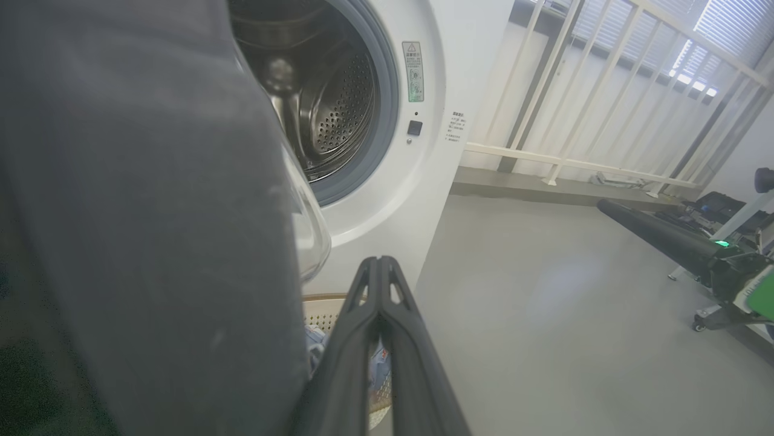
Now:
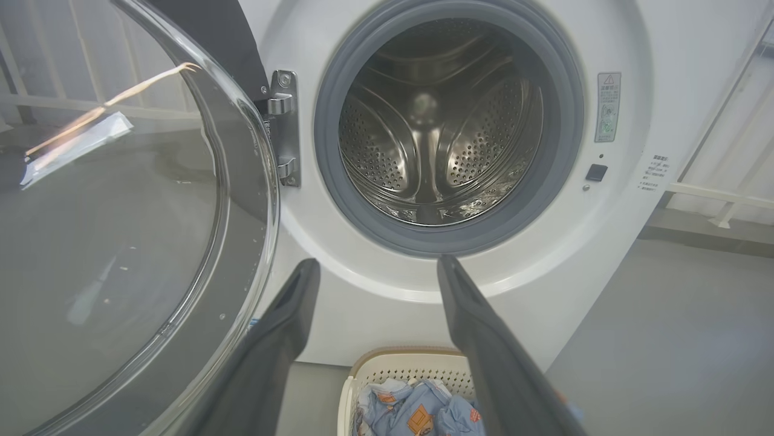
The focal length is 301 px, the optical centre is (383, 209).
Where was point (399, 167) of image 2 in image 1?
hidden
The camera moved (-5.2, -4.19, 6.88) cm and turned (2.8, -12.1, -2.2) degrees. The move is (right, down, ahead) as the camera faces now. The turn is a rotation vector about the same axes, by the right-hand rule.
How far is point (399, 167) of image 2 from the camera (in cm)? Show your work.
Same point in image 1: hidden, so can't triangulate
Depth ≈ 71.9 cm
